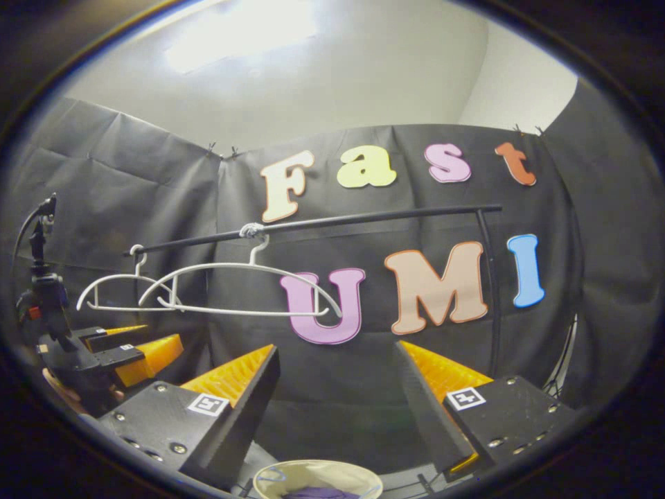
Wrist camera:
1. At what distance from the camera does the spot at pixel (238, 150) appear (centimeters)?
107.0 cm
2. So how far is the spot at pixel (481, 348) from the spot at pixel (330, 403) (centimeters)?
55.4 cm
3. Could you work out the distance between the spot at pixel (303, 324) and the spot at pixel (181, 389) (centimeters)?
67.7 cm
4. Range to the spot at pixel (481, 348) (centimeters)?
53.1 cm
